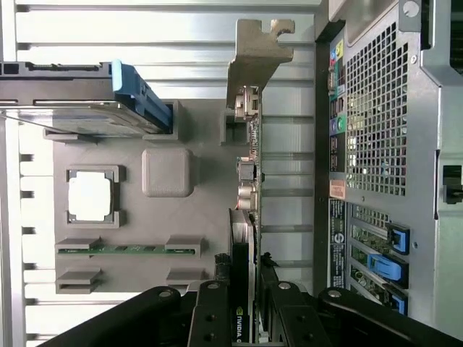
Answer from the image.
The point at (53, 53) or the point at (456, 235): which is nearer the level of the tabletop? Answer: The point at (53, 53)
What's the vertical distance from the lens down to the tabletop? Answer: Approx. 31.3 centimeters
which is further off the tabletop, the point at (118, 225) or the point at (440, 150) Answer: The point at (440, 150)
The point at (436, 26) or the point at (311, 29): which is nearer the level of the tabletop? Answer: The point at (311, 29)
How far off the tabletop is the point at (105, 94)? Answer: Approx. 15.7 centimeters
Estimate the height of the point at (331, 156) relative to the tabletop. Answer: Approx. 2.4 centimeters
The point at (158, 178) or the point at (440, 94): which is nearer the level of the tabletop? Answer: The point at (158, 178)
